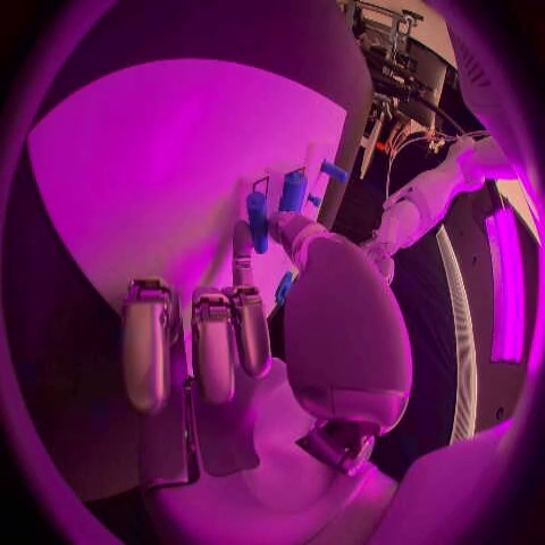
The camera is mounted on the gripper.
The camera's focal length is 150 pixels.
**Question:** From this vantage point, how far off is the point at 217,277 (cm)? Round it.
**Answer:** 14

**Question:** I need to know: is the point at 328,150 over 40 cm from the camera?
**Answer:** Nope.

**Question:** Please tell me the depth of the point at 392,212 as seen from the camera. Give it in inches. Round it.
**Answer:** 12

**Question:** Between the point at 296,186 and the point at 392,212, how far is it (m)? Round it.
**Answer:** 0.33

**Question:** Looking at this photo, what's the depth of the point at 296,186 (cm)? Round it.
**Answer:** 13

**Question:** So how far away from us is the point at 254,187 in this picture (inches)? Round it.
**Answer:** 4

